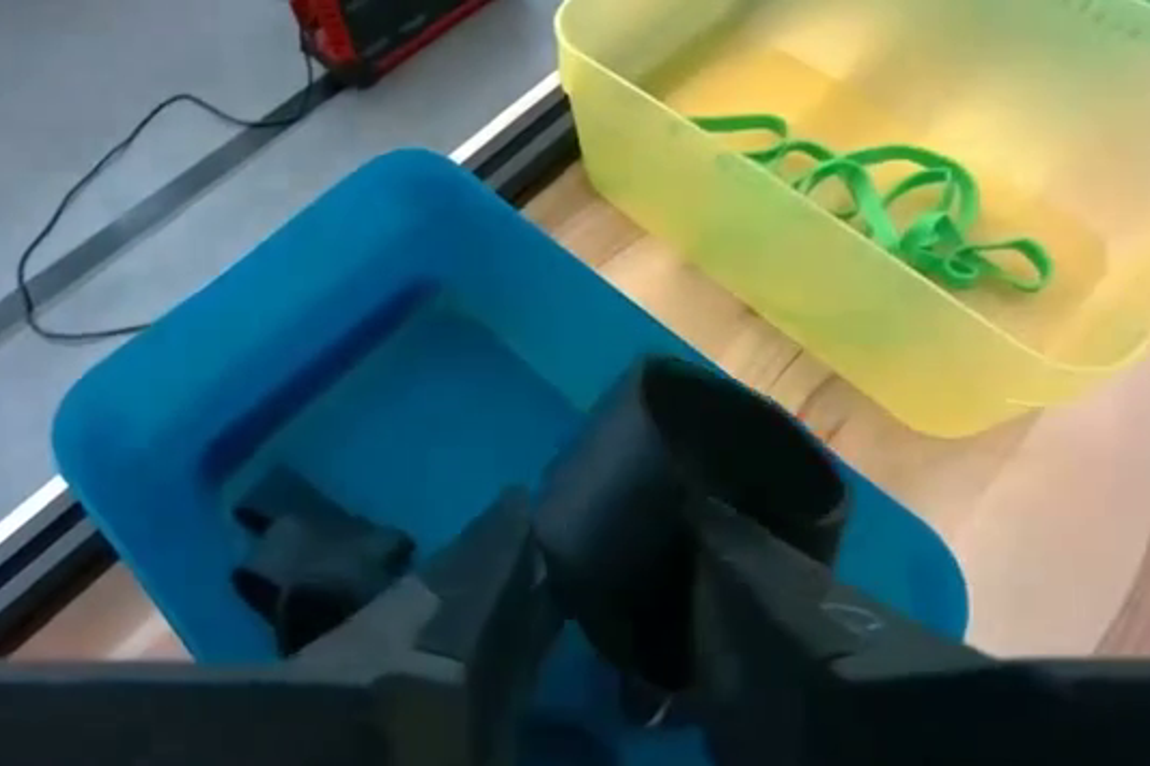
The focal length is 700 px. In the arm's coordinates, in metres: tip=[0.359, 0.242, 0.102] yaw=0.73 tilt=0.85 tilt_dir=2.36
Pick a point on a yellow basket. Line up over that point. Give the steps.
Yellow basket: pixel (1058, 89)
Going straight down, the gripper lands at: (600, 515)
Offset right in the image ~ 0.160 m
Offset up in the image ~ 0.162 m
Image right, in the arm's axes = (cos(yaw), sin(yaw)) = (cos(0.73), sin(0.73)) = (0.745, 0.667)
Image up, in the arm's axes = (-sin(yaw), cos(yaw)) = (-0.667, 0.745)
Move = offset right * image right + offset up * image up = 0.160 * (0.745, 0.667) + 0.162 * (-0.667, 0.745) = (0.011, 0.227) m
Target = tip + move = (0.359, 0.242) + (0.011, 0.227) = (0.370, 0.469) m
Distance to move = sqrt(0.011**2 + 0.227**2) = 0.227 m
Lined up before moving (within 0.02 m)? 0.227 >= 0.02, so no
